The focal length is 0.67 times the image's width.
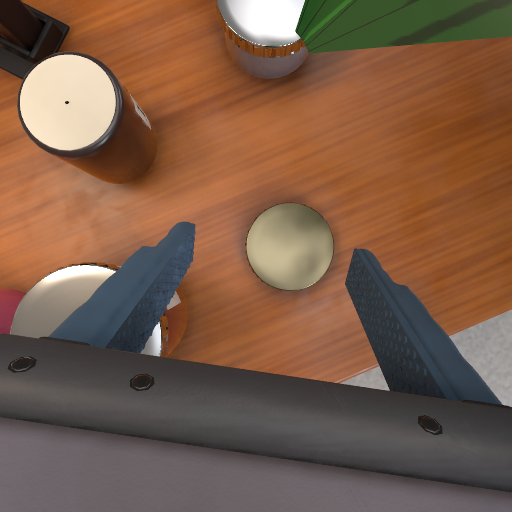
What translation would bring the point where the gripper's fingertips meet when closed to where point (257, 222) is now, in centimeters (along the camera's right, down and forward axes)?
(-0.8, -2.7, 8.3)

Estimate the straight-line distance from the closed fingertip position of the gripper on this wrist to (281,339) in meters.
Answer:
0.12

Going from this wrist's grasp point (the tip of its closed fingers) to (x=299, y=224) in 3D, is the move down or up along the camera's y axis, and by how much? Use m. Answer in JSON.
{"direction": "up", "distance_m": 0.025}

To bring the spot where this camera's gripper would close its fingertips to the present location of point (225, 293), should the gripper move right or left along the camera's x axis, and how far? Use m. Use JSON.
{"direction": "left", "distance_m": 0.036}

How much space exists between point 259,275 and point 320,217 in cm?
7.0

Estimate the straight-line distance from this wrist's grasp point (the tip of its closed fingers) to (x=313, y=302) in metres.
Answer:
0.11

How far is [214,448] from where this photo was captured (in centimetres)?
6.1

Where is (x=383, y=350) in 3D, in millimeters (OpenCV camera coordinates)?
(51, 38, 140)

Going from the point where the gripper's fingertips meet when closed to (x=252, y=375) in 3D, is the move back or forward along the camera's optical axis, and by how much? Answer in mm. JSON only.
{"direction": "back", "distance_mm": 132}

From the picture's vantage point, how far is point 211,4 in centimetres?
30.6

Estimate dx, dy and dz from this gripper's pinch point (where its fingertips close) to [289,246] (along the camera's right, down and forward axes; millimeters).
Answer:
(18, -7, 83)

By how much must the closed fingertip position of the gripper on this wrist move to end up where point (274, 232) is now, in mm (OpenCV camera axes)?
(6, -19, 83)

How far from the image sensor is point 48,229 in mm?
304

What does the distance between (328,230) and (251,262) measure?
70 mm

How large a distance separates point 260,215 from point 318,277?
0.07 m

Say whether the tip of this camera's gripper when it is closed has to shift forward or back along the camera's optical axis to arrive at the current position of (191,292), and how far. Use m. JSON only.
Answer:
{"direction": "forward", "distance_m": 0.096}

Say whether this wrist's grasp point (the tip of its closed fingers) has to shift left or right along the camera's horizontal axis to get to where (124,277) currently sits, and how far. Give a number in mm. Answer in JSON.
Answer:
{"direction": "left", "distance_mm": 59}

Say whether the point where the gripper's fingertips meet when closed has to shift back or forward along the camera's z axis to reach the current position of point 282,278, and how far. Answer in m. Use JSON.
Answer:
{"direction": "forward", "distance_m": 0.082}

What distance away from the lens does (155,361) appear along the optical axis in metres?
0.08

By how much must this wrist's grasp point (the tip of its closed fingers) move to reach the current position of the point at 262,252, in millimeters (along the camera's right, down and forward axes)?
(-4, -2, 82)
